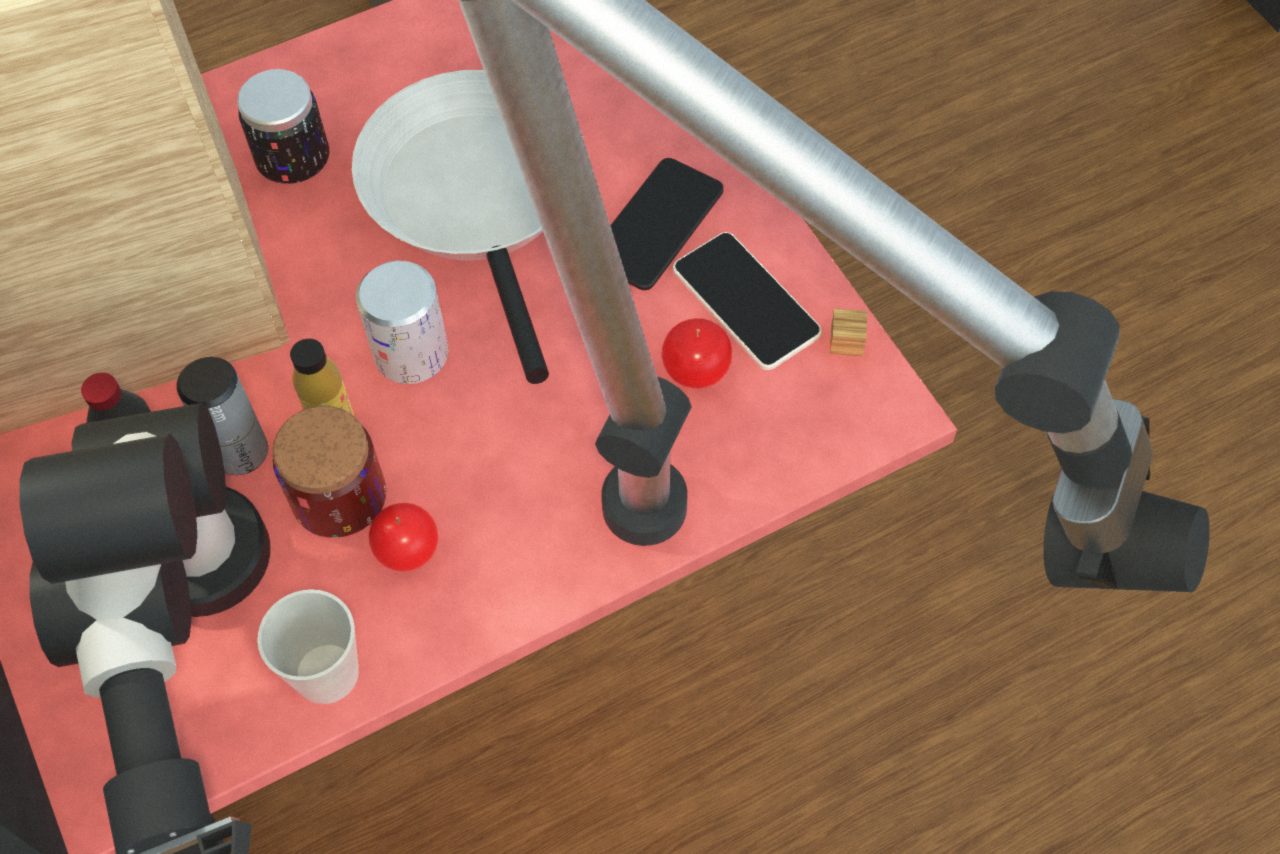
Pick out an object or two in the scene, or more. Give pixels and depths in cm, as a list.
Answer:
- cup (311,645): 135.8 cm
- can (403,321): 140.8 cm

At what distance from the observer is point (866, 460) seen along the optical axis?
1457mm

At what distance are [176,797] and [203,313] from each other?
491 mm

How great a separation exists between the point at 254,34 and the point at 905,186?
1.286m

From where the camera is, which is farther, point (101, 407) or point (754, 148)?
point (101, 407)

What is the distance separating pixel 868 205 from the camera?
90.4 centimetres

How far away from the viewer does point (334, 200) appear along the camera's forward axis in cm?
161.2

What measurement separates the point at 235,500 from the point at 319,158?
0.407 m

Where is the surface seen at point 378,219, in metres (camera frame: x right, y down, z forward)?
(-0.262, -0.208, 1.547)

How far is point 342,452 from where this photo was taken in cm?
135.0

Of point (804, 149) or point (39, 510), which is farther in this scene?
point (39, 510)

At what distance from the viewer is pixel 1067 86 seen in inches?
114.42

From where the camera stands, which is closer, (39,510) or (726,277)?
(39,510)

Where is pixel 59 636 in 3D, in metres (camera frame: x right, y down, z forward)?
(-0.444, 0.160, 1.180)

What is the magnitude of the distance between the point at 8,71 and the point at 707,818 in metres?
1.493

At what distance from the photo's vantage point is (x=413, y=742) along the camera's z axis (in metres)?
2.293

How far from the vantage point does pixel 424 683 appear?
1352 millimetres

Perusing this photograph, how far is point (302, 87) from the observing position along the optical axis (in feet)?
5.119
